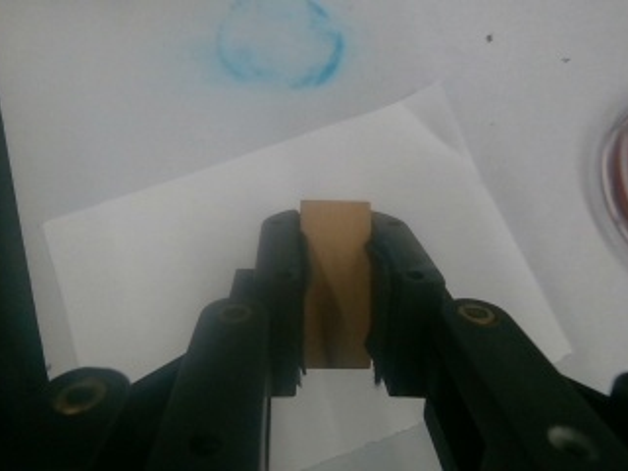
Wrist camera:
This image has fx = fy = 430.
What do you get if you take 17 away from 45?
It's 28
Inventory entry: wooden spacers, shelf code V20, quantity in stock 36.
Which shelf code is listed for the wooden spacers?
The shelf code listed is V20.
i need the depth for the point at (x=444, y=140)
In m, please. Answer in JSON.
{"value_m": 0.158}
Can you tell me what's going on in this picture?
A black robotic gripper holds a brown block above a white sheet of paper on a pale surface with a blue smudge and part of a clear-rimmed round object at the right edge.
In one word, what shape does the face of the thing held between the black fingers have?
Rectangle
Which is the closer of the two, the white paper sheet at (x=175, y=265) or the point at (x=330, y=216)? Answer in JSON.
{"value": "point at (x=330, y=216)"}
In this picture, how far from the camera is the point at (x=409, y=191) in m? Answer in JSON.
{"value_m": 0.152}
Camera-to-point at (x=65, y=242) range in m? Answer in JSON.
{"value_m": 0.139}
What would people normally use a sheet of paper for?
It is normally used for writing, drawing or printing on.
